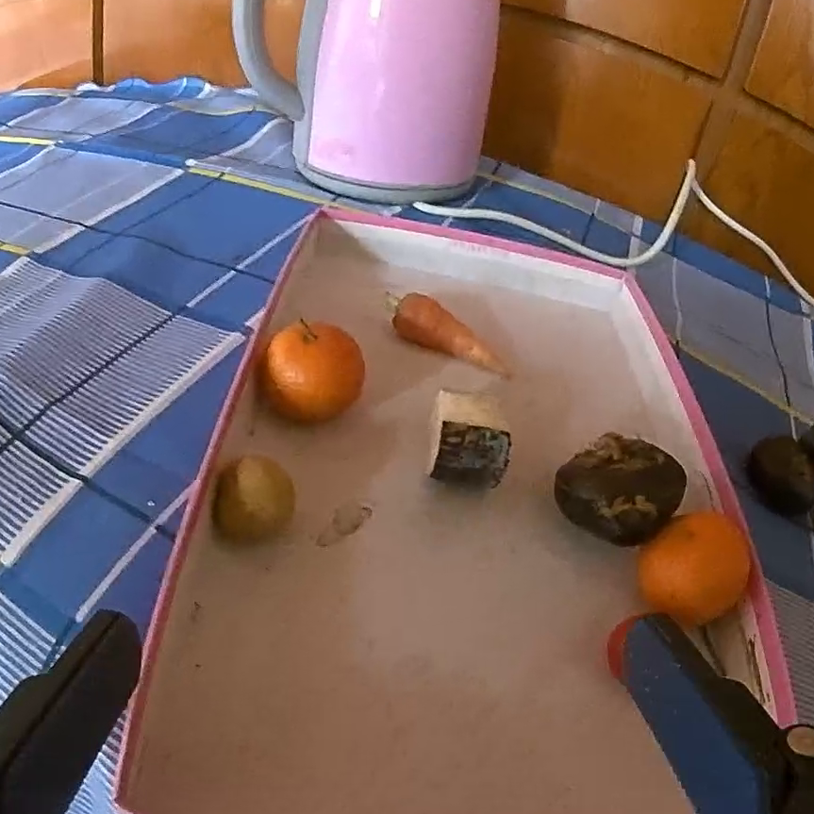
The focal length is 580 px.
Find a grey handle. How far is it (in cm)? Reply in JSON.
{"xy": [277, 90], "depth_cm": 34.5}
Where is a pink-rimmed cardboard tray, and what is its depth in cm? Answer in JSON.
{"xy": [397, 699], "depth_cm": 15.3}
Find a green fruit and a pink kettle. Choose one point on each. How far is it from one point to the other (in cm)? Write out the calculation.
Green fruit: pixel (256, 494), depth ~ 16.8 cm
Pink kettle: pixel (387, 103), depth ~ 33.8 cm
Difference in the image plane ~ 24.4 cm
Depth difference = 33.8 - 16.8 = 17.0 cm
Distance = sqrt(difference in the image plane**2 + depth difference**2) = sqrt(24.4**2 + 17.0**2) = 29.7 cm
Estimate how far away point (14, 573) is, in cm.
15.9
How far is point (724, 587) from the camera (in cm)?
16.1
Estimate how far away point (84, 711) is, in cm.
7.7
